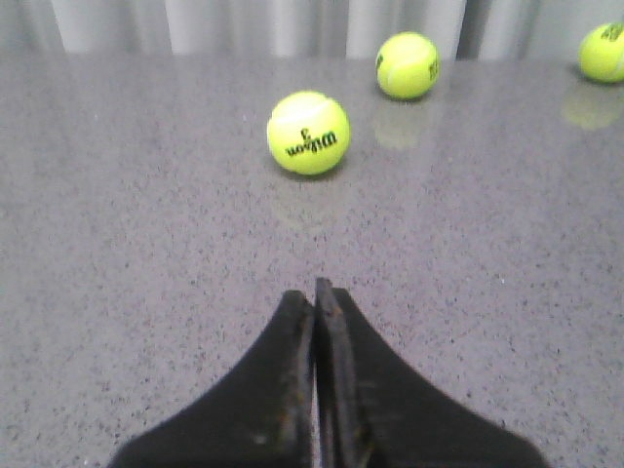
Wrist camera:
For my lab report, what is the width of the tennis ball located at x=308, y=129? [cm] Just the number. 6.3
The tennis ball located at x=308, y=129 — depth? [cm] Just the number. 35.4
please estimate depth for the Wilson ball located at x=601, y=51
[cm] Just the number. 51.8
